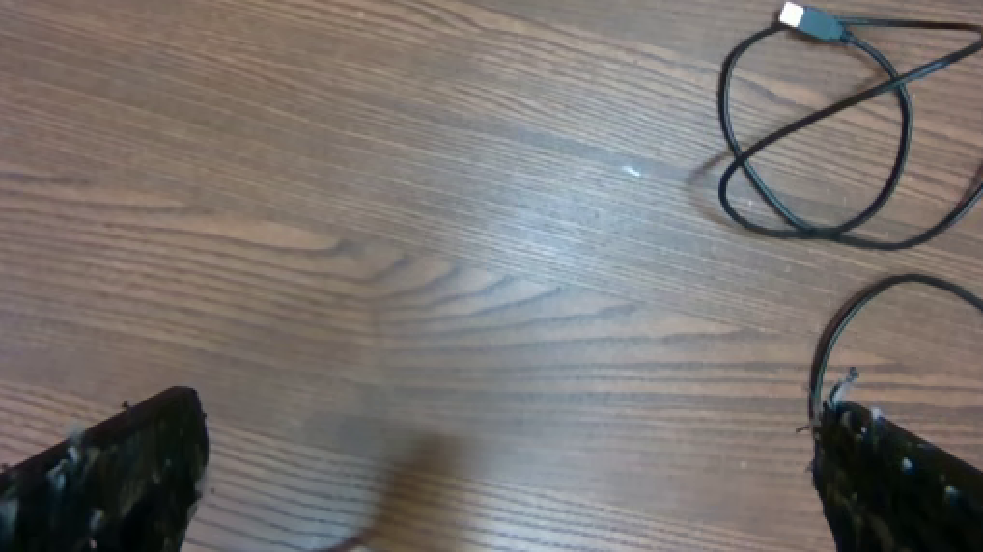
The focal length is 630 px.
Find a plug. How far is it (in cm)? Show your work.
Pixel: (808, 20)
Opposite edges: (782, 8), (843, 36)
Apparent span = sqrt((843 - 782)^2 + (36 - 8)^2) = 67 px
True span: about 4.4 cm
Depth = focal length * true span / apparent span = 630 * 4.4 / 67 = 41.4 cm
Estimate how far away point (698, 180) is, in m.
0.399
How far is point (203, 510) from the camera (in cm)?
35.4
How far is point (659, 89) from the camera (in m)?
0.402
